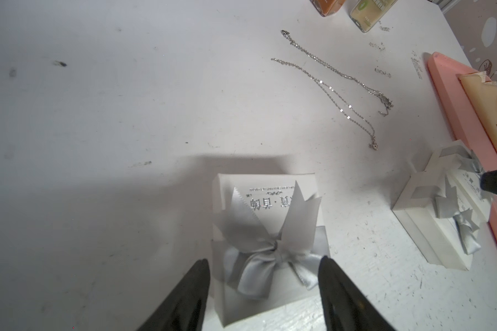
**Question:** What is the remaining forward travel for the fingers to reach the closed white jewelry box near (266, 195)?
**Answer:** About 0.036 m.

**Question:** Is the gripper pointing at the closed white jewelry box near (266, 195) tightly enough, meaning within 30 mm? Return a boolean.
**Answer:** True

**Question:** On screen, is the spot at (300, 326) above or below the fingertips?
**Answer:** Below.

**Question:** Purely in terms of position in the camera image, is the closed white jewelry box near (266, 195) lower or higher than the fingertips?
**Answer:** Higher.

